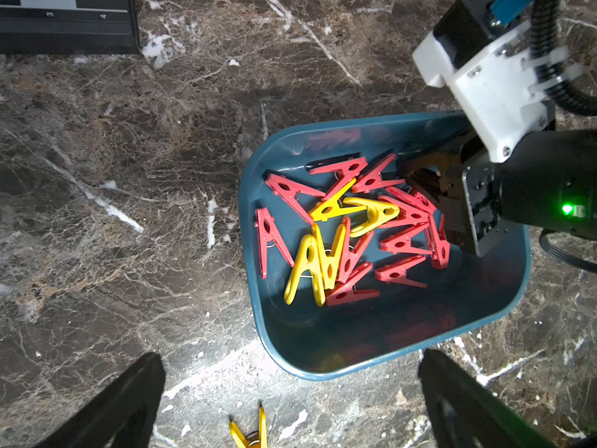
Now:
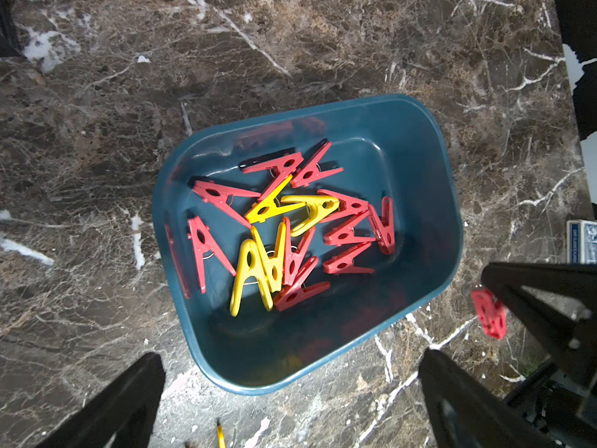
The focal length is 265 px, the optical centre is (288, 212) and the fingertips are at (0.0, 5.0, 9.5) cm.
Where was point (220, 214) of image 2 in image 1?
[286, 207]
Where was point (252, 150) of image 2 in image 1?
[321, 152]
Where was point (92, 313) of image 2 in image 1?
[167, 280]
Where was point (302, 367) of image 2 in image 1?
[344, 366]
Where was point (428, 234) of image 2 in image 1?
[487, 257]
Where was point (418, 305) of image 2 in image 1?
[468, 329]
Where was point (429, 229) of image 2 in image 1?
[488, 252]
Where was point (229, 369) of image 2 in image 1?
[284, 351]
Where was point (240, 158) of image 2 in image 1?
[309, 158]
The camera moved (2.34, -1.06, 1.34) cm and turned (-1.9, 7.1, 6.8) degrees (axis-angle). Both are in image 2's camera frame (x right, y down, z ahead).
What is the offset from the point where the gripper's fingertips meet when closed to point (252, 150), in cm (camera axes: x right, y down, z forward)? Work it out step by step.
In image 1: (321, 152)
Lens distortion: small
Corrected for the turn = (321, 152) rotated by (1.9, -7.1, -6.8) degrees = (280, 142)
Shift in x = 280 - 252 = 28 px
Pixels from centre = 280 - 288 = -8 px
Depth = (focal length * move right - pixels from centre * move ahead) / shift = (265 * 2.34 - (-8) * 1.34) / 28 = (620.1 - (-10.72)) / 28 = 630.82 / 28 = 22.5 cm
Right of the camera: about -3.1 cm
Down from the camera: about -4.9 cm
From the fingertips = (right, down, depth) - fingertips = (-3.1, -4.9, 22.5) - (0.0, 5.0, 9.5) = (-3.1, -9.9, 13.0) cm
Between the fingers? no
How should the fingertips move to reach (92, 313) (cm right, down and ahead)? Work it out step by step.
In image 1: (167, 280)
Lens distortion: small
Corrected for the turn = (167, 280) rotated by (1.9, -7.1, -6.8) degrees = (135, 291)
Shift in x = 135 - 92 = 43 px
Pixels from centre = 135 - 288 = -153 px
Depth = (focal length * move right - pixels from centre * move ahead) / shift = (265 * 2.34 - (-153) * 1.34) / 43 = (620.1 - (-205.02)) / 43 = 825.12 / 43 = 19.2 cm
Right of the camera: about -14.2 cm
Down from the camera: about 6.9 cm
From the fingertips = (right, down, depth) - fingertips = (-14.2, 6.9, 19.2) - (0.0, 5.0, 9.5) = (-14.2, 1.9, 9.7) cm
Between the fingers? no
